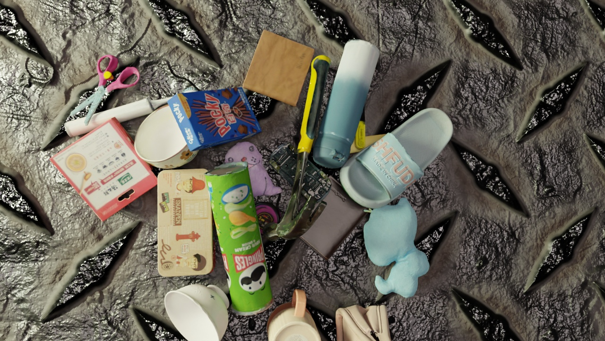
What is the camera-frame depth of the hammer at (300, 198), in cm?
70.5
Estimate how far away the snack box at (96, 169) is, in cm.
70.7
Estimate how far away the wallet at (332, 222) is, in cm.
76.6
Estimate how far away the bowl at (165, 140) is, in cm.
71.0
